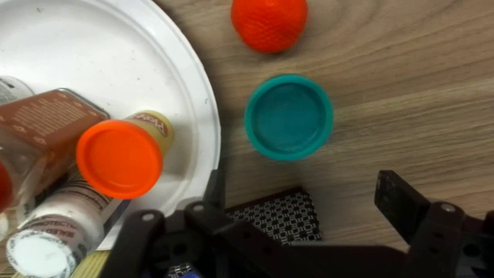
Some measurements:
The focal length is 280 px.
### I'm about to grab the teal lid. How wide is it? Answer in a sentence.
The real width of the teal lid is roughly 0.051 m.

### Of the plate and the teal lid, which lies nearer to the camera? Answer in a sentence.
Comparing the plate and the teal lid, the smaller distance from the camera belongs to the teal lid.

